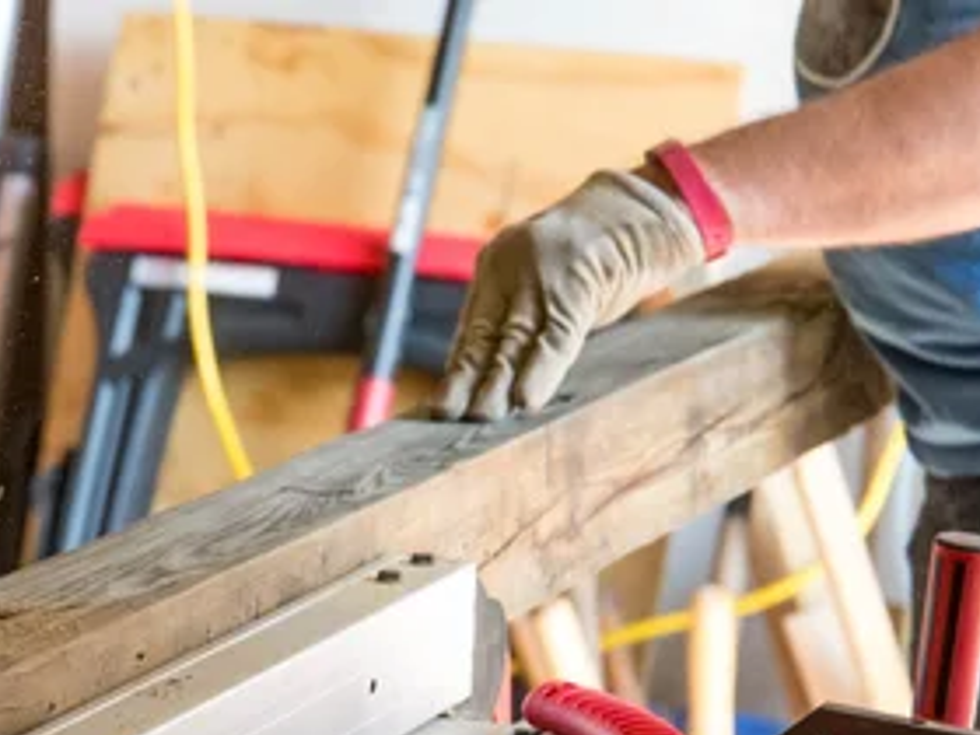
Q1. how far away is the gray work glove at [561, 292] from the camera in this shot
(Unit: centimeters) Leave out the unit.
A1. 316.9

